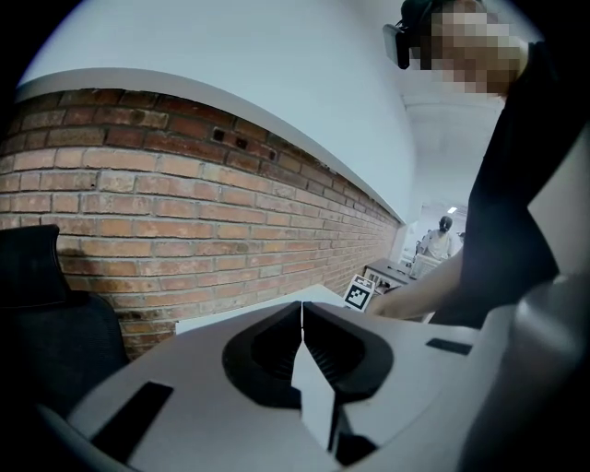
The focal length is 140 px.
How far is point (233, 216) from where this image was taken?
1.434 feet

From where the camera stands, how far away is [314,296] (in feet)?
2.506

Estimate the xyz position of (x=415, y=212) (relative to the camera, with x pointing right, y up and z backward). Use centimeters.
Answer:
(245.0, 47.9, -237.0)

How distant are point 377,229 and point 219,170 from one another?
1622 mm

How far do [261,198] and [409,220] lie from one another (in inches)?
123.99

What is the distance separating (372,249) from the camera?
1.570 metres

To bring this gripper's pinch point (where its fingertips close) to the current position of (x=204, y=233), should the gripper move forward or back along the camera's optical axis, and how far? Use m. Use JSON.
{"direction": "forward", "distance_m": 0.277}

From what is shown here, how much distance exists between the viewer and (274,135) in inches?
17.41

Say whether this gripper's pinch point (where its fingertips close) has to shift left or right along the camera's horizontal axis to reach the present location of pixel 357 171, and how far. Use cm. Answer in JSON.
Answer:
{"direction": "right", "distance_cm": 28.2}

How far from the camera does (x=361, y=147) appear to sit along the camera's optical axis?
23.32 inches

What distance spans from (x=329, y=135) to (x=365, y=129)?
0.343m

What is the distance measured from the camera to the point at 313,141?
15.78 inches

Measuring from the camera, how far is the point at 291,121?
1.061 feet

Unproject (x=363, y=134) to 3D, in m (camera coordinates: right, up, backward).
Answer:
(0.337, 0.517, -0.577)

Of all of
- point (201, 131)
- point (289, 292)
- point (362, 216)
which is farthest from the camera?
point (362, 216)

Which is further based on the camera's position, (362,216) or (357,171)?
(362,216)

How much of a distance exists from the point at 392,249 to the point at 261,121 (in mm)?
3168

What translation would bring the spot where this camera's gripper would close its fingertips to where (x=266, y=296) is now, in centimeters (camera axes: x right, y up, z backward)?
(-15.5, -23.9, -51.6)

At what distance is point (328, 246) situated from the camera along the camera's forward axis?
0.869m

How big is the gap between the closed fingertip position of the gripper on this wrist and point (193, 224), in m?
0.413

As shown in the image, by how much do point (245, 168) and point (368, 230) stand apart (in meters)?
1.235

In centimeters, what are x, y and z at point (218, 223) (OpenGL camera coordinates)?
(-25.4, 3.8, -40.8)

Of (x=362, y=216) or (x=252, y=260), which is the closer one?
(x=252, y=260)

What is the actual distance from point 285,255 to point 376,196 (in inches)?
32.53

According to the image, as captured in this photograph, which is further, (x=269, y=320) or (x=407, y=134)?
(x=407, y=134)

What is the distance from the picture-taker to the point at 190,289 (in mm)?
386

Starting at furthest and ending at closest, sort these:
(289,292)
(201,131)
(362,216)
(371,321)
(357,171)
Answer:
(362,216)
(289,292)
(357,171)
(201,131)
(371,321)
